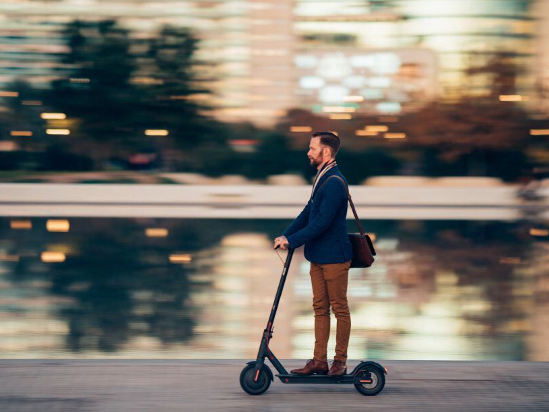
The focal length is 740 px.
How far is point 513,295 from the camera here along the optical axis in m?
10.4

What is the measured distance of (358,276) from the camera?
39.3 feet

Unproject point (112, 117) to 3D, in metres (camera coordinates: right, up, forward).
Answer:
(-10.47, 5.71, 47.62)

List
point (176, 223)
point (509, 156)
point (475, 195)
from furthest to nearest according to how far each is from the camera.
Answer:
point (509, 156), point (475, 195), point (176, 223)

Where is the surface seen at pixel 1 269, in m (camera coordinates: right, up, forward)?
(-4.53, -1.05, 12.16)

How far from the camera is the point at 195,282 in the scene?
1103 centimetres

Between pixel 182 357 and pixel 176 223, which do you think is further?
pixel 176 223

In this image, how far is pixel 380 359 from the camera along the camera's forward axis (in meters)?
6.28

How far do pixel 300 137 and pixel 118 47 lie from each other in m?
14.0

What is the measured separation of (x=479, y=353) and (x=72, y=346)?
3.89 metres

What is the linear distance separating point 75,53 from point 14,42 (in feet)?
69.9

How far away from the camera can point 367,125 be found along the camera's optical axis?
176ft

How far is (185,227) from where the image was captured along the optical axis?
822 inches

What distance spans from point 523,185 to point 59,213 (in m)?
23.1

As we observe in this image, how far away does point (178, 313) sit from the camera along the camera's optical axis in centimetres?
876

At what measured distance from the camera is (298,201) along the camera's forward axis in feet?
109

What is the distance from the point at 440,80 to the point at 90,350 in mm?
44391

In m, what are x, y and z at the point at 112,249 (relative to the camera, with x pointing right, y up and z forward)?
(-3.32, -0.90, 15.02)

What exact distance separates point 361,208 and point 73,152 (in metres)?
23.3

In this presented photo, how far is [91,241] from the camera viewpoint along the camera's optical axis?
652 inches

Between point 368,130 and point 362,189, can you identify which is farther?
point 368,130

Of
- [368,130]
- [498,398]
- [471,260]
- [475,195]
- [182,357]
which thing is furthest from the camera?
[368,130]

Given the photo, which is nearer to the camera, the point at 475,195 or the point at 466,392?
the point at 466,392
